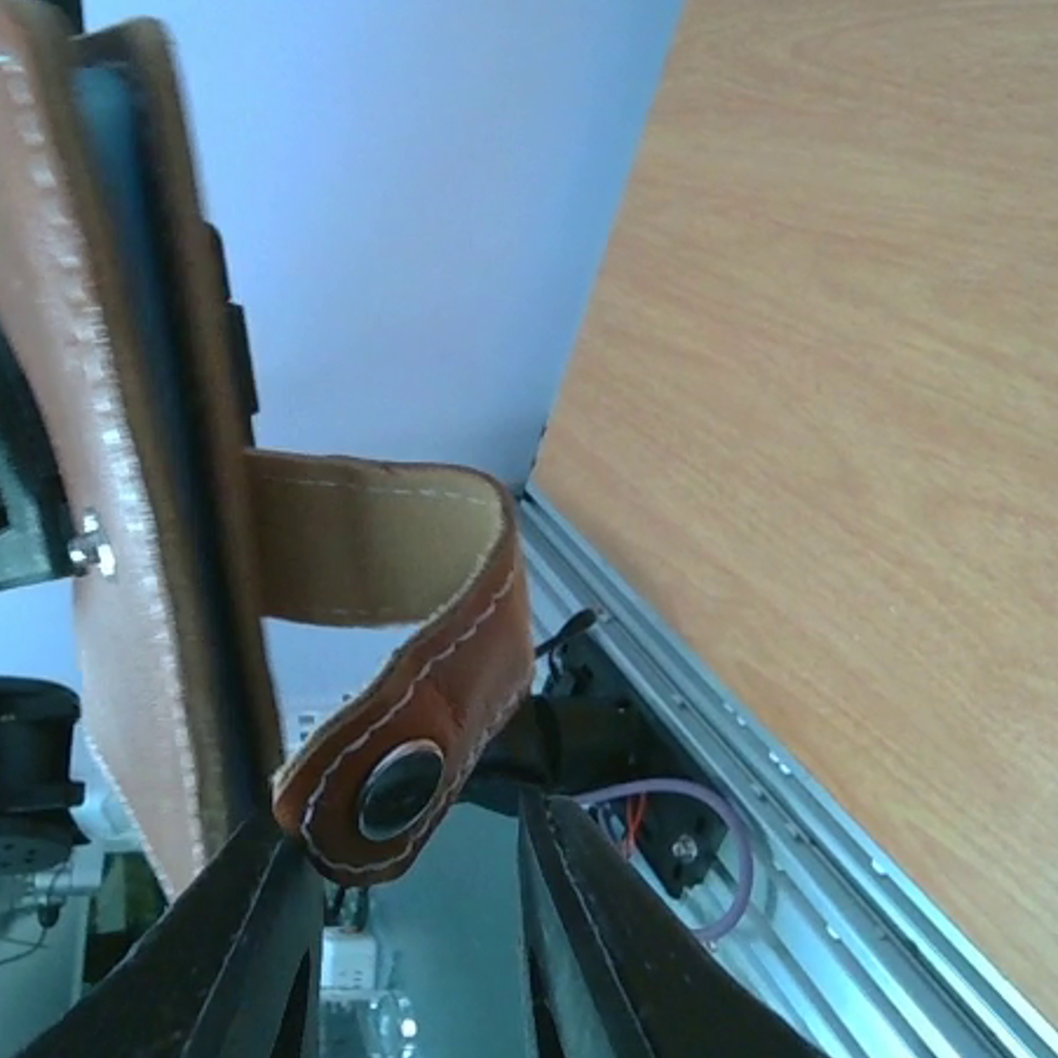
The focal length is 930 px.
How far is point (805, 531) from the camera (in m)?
0.479
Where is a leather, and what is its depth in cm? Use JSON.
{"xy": [334, 543], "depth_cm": 10.0}
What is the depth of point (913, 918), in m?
0.400
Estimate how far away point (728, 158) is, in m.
0.572
